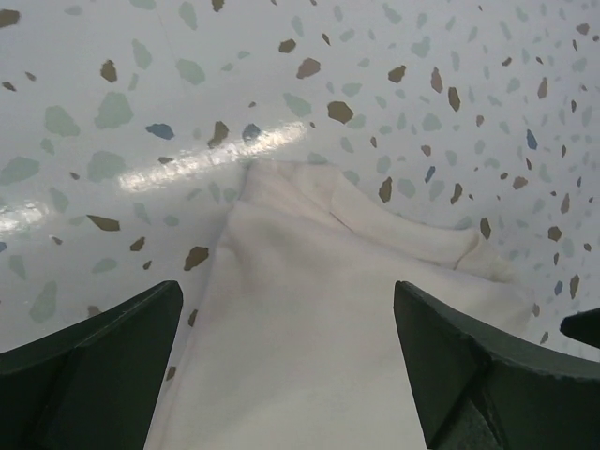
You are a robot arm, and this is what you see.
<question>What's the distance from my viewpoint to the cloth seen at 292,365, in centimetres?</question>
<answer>26.0cm</answer>
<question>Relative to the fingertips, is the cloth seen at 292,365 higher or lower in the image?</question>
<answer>lower</answer>
